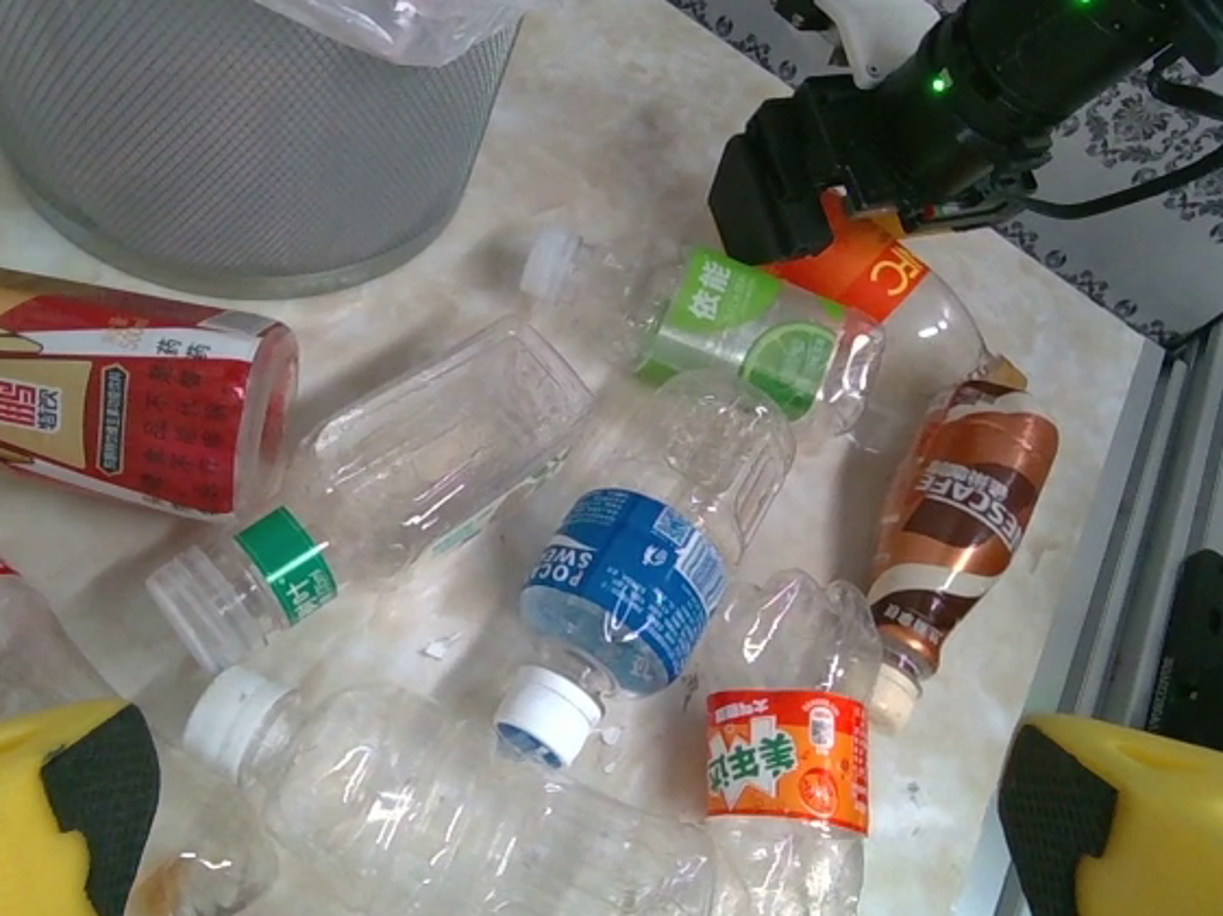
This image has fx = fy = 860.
Need the farther of the brown bottle at <965, 494> and the blue-labelled bottle at <625, 584> from the camera.
the brown bottle
Find the true width of the blue-labelled bottle at <625, 584>.
5.9 centimetres
